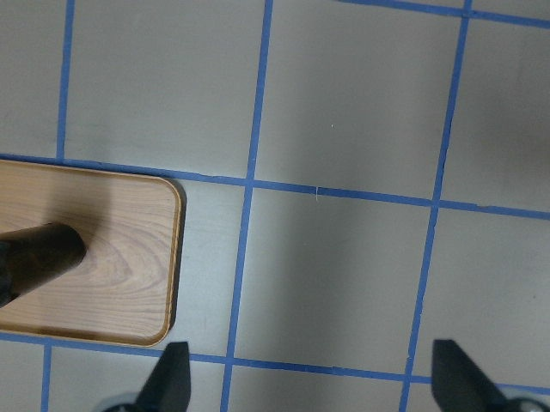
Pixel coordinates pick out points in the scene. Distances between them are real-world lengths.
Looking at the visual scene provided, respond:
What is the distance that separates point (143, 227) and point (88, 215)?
2.86 inches

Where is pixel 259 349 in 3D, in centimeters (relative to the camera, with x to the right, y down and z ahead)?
(-2.6, 19.4, 53.4)

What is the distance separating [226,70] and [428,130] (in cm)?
26.7

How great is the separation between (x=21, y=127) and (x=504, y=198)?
628 mm

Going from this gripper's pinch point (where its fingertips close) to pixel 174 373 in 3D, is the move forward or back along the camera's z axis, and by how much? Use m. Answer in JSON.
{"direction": "back", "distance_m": 0.034}

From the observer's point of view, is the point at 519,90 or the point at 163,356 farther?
the point at 519,90

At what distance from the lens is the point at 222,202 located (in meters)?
0.515

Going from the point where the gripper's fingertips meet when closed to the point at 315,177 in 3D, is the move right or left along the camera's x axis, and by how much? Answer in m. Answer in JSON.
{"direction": "right", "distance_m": 0.036}

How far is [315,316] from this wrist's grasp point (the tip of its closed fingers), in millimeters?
382

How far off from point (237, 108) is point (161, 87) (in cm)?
10.0

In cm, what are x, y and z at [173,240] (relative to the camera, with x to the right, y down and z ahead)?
(-13.7, 4.6, 51.8)

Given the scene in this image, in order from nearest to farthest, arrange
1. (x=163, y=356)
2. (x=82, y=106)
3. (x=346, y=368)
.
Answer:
(x=163, y=356)
(x=82, y=106)
(x=346, y=368)

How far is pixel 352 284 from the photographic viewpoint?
526mm

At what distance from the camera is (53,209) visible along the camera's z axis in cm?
51.3

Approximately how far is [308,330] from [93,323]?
0.941 feet

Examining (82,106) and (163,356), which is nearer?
(163,356)

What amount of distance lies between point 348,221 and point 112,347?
14.05 inches

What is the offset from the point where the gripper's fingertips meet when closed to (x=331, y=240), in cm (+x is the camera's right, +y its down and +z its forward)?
(5.7, -1.2, 36.1)

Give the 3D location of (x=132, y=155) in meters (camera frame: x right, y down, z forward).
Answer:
(-0.187, -0.063, 0.509)

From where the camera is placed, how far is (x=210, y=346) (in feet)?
1.748

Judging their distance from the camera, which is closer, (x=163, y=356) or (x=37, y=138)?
(x=163, y=356)

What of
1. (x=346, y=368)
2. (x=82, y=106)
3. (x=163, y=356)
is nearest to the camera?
(x=163, y=356)

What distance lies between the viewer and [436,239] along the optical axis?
521mm

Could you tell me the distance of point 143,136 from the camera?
506 mm

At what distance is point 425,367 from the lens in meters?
0.538

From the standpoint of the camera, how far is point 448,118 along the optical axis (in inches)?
19.97

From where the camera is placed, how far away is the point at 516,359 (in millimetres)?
538
